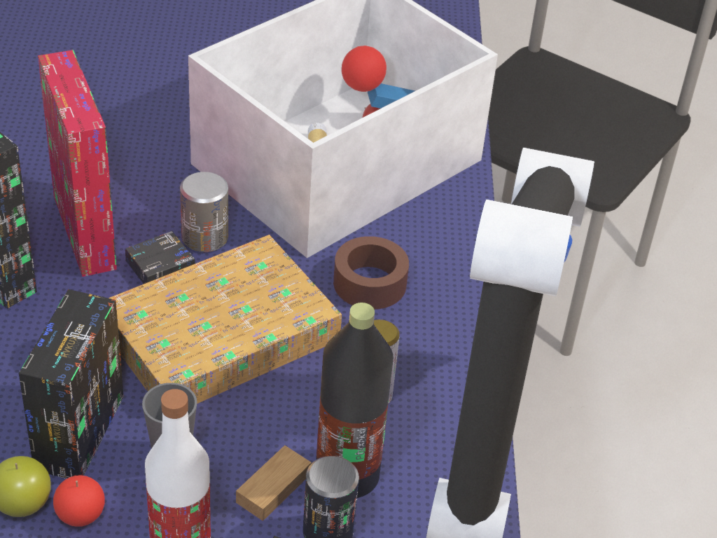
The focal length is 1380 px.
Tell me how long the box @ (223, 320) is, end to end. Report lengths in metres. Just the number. 0.30
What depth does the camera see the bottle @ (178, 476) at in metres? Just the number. 1.61
